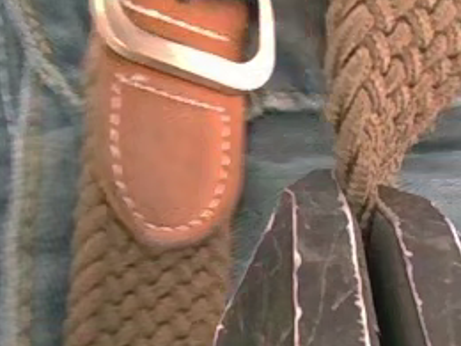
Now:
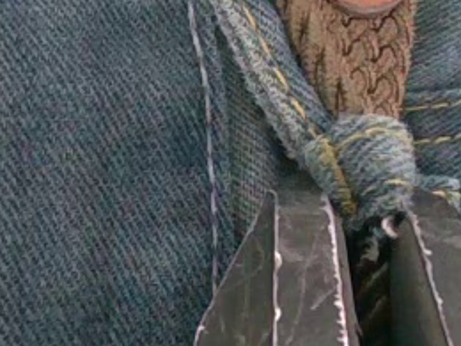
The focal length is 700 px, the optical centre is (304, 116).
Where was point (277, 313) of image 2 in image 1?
on the gripper
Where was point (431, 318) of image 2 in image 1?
on the gripper
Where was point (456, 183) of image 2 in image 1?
out of view
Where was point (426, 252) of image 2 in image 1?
on the gripper
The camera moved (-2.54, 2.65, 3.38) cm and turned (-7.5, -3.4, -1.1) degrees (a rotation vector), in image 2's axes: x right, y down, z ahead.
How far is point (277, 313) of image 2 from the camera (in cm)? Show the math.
In image 1: it moves with the camera, so can't triangulate
Depth: about 6.4 cm
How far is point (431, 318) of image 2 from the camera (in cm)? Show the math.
In image 1: it moves with the camera, so can't triangulate
Depth: about 6.6 cm
